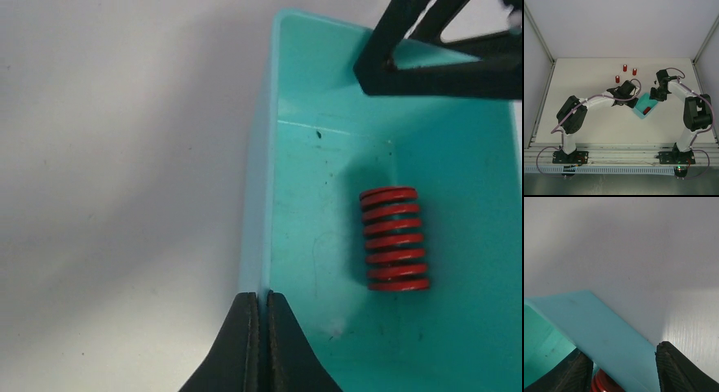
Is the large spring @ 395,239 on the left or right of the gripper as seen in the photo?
right

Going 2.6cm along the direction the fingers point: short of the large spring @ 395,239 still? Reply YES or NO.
YES

